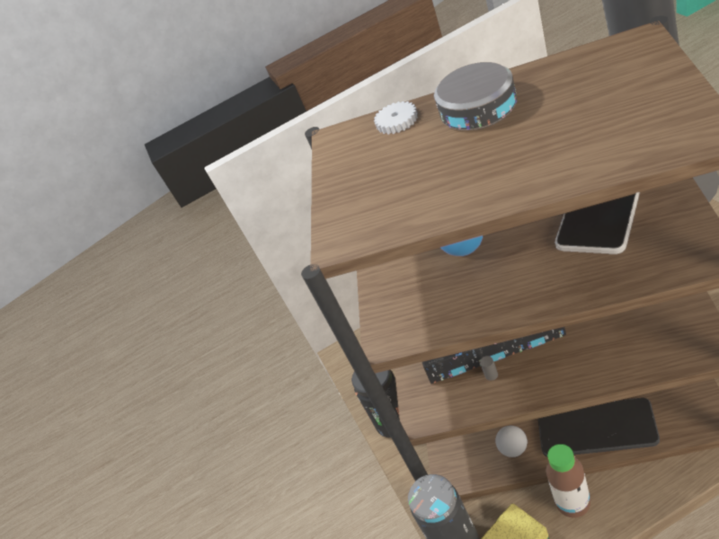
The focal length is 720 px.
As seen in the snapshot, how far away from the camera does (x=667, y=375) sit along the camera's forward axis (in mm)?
845

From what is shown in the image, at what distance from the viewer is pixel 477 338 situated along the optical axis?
30.43 inches

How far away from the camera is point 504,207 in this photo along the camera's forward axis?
66.8 cm

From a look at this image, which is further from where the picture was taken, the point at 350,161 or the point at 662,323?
the point at 662,323

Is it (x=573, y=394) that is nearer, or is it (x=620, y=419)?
(x=573, y=394)

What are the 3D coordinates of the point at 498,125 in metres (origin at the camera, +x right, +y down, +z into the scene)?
(0.147, -0.153, 0.760)

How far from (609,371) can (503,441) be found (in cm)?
19.2

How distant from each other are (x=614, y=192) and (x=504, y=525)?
19.42 inches

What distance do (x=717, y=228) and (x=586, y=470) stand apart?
0.378m

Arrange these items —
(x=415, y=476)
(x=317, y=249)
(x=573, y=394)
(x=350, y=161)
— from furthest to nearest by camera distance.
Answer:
(x=415, y=476), (x=573, y=394), (x=350, y=161), (x=317, y=249)

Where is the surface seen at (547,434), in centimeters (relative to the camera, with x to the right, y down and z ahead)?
(26.4, 23.1, 100.8)

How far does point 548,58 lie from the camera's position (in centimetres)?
81.7

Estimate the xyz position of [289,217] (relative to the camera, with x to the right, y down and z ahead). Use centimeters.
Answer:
(-14.5, -10.7, 149.3)

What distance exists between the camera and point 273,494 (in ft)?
6.491

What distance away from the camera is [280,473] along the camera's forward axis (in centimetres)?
201.8

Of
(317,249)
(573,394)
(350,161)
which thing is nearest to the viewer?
(317,249)

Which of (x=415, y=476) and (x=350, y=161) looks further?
(x=415, y=476)

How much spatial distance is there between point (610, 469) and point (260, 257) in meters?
0.830

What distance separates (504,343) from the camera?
920 mm

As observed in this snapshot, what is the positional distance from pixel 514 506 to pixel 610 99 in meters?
0.532

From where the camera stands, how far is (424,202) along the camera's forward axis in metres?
0.711

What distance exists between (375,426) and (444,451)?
0.116 meters

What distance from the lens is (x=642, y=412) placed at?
98.4 centimetres
